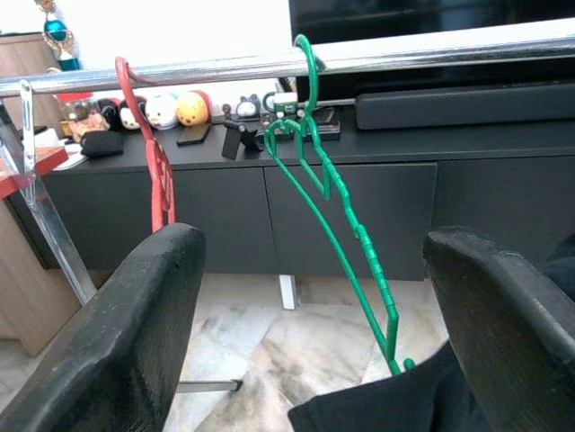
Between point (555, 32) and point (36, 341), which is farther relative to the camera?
point (36, 341)

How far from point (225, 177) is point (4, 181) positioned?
45.8 cm

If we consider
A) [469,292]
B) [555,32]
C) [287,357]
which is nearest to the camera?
[469,292]

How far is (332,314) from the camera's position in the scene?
3.834 feet

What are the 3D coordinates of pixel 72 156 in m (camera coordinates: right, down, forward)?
(-0.606, -0.163, 1.009)

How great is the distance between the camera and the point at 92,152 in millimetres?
992

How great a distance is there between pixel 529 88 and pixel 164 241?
0.993m

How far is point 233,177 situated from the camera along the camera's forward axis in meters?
0.882

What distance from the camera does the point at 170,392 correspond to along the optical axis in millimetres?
75

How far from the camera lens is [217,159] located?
88.5 cm

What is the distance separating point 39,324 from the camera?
114.2cm

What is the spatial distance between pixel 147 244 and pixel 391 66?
0.804 ft

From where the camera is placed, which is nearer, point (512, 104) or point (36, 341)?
point (512, 104)

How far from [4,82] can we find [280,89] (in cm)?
79.7

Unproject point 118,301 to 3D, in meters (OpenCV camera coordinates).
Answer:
(-0.029, 0.015, 0.062)

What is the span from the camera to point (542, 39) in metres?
0.229

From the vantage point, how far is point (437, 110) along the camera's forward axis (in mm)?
872

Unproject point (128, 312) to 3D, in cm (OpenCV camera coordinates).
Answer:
(-2.7, 1.6, 6.0)

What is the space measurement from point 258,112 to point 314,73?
3.083 feet

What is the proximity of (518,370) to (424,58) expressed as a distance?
244 mm

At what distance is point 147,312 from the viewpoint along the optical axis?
6.2cm

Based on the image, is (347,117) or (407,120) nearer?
(407,120)

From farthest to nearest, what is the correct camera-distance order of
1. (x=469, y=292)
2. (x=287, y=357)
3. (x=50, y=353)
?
(x=287, y=357)
(x=469, y=292)
(x=50, y=353)
